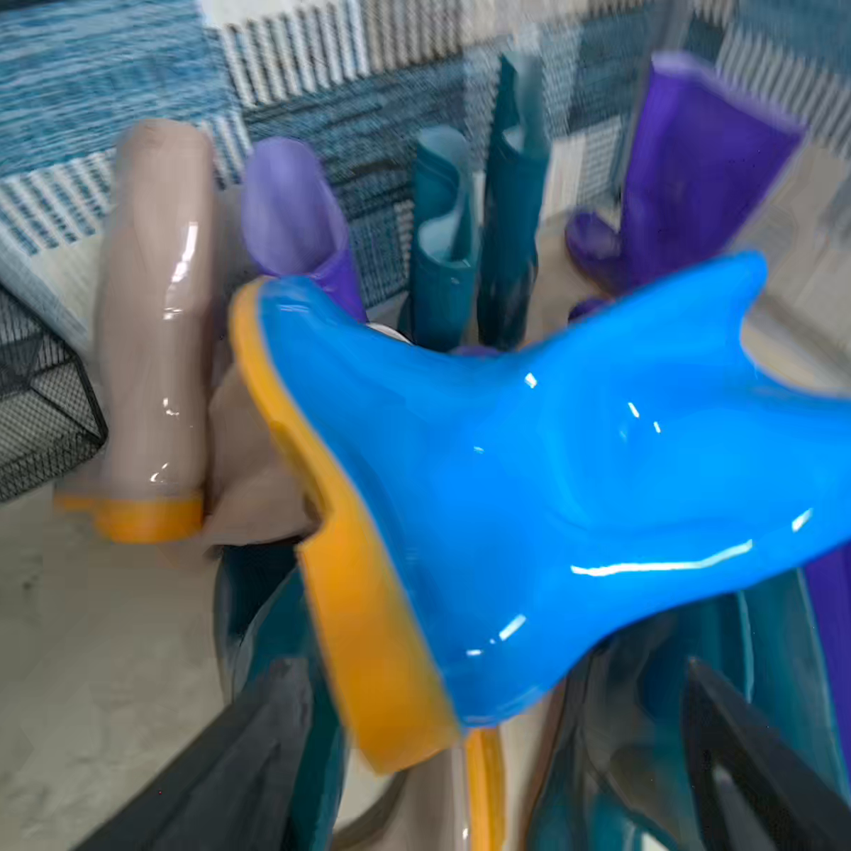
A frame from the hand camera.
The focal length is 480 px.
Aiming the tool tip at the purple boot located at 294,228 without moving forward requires 13.4 cm to the left and 4.7 cm up.
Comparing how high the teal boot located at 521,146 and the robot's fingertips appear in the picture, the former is higher.
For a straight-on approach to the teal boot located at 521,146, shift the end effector 2.1 cm to the right and 9.4 cm up.
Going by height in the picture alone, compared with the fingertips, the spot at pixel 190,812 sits lower.
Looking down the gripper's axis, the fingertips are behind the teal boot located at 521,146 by 37.5 cm.
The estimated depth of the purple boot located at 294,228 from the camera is 31.7 cm.
